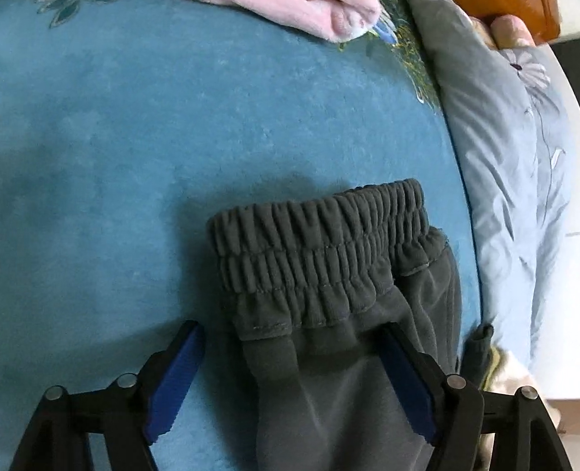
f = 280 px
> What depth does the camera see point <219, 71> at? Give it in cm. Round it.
13 cm
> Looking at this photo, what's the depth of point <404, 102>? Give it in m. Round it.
0.27 m
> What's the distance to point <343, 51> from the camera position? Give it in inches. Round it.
8 in
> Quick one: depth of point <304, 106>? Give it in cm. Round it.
17 cm
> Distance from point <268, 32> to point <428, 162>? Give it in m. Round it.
0.22 m
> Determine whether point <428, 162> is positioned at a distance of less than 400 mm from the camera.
Yes
